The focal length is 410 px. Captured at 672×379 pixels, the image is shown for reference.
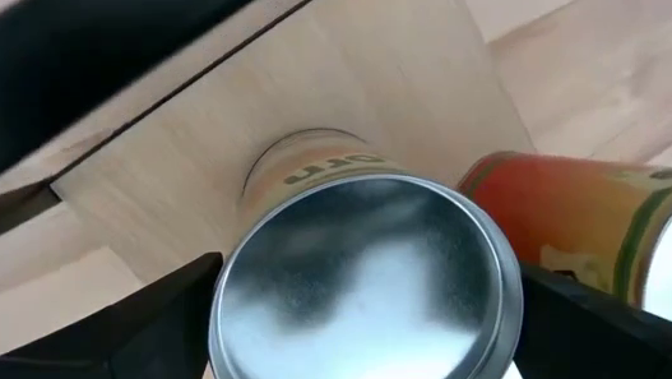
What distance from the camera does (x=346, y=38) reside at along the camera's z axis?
0.631 ft

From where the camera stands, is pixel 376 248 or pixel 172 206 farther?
pixel 172 206

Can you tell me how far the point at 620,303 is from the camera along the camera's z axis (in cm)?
7.7

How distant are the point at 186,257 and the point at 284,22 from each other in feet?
0.367

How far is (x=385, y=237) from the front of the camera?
9.3cm

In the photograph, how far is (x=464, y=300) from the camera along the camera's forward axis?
0.096m

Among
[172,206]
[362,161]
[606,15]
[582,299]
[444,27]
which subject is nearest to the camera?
[582,299]

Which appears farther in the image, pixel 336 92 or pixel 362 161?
pixel 336 92

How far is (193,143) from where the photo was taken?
17.4 centimetres

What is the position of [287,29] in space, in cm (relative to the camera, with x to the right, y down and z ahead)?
(-2.1, -7.0, 18.2)

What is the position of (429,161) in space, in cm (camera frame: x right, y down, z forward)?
(4.8, -1.4, 21.6)

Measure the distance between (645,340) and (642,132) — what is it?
1.063 feet

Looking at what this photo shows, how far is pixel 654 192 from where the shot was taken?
14.3 centimetres

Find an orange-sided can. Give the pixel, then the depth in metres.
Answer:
(606, 225), 0.148 metres

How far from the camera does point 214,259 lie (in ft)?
0.323

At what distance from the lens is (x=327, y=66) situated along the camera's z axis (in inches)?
7.52

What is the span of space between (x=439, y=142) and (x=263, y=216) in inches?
5.90

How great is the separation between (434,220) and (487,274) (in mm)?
18
